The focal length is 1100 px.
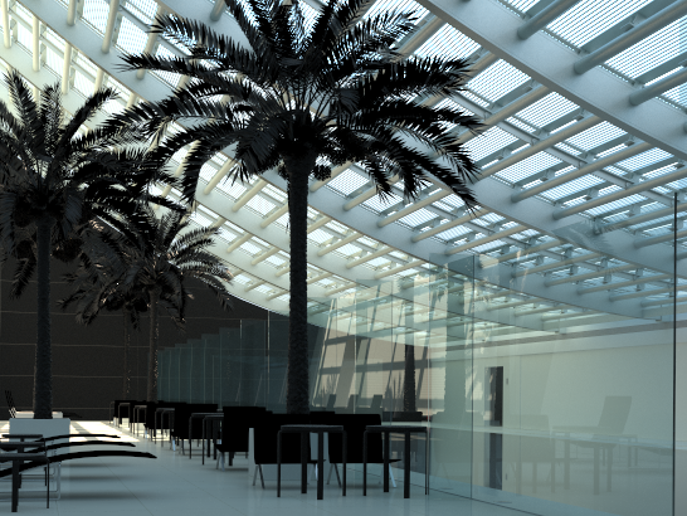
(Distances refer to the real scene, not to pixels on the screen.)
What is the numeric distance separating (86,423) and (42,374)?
68.9 ft

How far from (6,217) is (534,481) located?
11.1m

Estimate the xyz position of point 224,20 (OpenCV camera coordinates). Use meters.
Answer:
(-2.17, -4.30, 20.81)

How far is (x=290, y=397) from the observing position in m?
14.6

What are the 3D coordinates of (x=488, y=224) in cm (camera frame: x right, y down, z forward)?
(337, -75, 2555)

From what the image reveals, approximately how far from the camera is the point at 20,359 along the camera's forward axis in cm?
4287

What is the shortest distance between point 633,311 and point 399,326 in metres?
5.88

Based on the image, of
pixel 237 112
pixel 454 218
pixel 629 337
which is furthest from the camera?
pixel 454 218

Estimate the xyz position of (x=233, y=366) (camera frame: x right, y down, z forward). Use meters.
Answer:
(-2.55, 2.53, 25.37)

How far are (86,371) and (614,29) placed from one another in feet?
107

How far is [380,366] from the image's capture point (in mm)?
14489

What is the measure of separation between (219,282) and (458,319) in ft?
77.7

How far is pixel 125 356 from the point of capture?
134ft

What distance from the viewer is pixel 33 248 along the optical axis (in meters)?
25.2

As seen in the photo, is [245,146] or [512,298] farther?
[245,146]

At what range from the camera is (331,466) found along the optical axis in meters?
13.3

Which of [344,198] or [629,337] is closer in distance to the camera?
[629,337]

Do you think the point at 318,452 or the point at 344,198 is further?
the point at 344,198

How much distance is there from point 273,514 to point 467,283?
346cm

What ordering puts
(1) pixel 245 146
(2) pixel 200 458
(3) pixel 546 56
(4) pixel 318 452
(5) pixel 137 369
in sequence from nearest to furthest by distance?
(4) pixel 318 452, (1) pixel 245 146, (3) pixel 546 56, (2) pixel 200 458, (5) pixel 137 369

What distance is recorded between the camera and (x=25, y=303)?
43162mm

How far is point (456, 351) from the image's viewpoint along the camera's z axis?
11769mm

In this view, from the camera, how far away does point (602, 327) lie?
9.12 m
